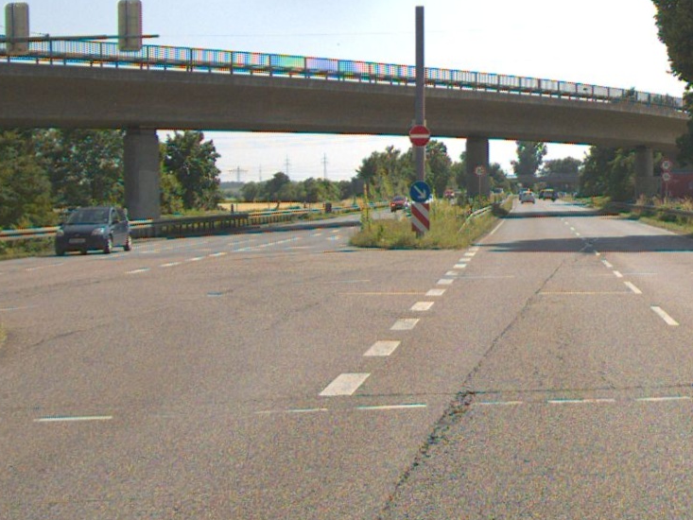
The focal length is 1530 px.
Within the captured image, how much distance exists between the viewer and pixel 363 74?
79004mm

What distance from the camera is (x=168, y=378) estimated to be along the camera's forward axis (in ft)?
42.8

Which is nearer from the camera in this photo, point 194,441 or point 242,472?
point 242,472

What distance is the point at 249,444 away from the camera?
9.58 m

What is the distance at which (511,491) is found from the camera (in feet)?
25.9

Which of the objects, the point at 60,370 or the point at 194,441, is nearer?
the point at 194,441

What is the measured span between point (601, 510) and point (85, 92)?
210ft

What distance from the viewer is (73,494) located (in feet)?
26.8

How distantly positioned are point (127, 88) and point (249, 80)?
225 inches

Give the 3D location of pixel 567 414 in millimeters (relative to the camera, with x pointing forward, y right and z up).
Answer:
(10559, 1528, -1025)

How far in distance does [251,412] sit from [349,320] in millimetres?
8033

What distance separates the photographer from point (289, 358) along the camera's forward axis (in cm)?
1455

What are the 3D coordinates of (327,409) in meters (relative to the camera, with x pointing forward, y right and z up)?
(11.01, -0.13, -1.01)

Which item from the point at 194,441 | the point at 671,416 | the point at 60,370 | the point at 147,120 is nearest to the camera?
the point at 194,441

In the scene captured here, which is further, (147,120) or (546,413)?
(147,120)

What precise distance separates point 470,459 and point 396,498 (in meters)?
1.16

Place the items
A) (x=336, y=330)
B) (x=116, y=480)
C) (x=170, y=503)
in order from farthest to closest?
(x=336, y=330) → (x=116, y=480) → (x=170, y=503)

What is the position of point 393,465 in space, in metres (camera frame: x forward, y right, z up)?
(8.73, 0.27, -1.11)

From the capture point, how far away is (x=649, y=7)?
52408 millimetres

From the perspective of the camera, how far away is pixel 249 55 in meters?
72.3

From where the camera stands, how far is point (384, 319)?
62.2 feet

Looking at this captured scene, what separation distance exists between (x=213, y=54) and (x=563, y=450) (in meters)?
62.7

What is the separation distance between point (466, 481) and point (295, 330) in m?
9.55
